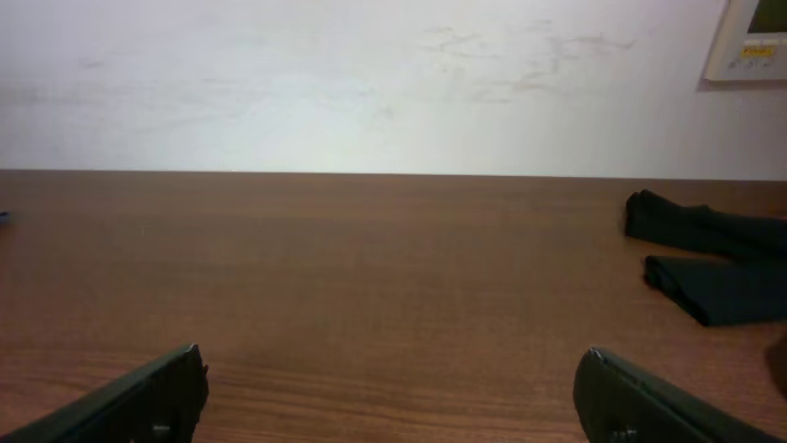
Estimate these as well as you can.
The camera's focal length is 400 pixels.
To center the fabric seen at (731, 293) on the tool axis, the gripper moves 12.0in right and 5.3in down.
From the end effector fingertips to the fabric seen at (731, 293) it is 15.8in.
